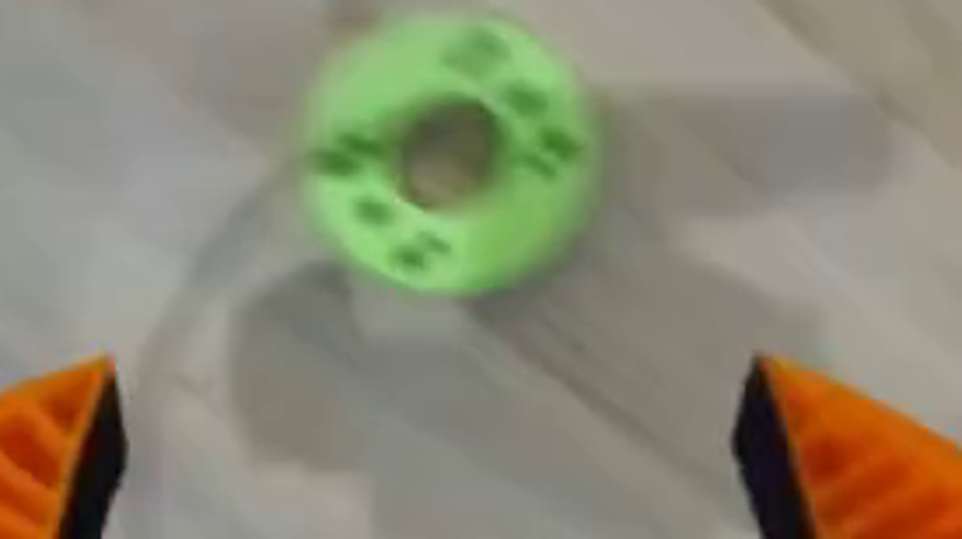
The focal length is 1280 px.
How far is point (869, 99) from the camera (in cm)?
41.8
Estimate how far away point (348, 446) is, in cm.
43.2
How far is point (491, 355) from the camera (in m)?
0.428
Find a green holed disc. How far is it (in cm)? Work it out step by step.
Pixel: (453, 145)
Edges: (453, 19), (453, 295)
Apparent size = 295 - 19 = 276 px
Actual size ~ 8.5 cm
Depth = focal length * actual size / apparent size = 1280 * 8.5 / 276 = 39.4 cm
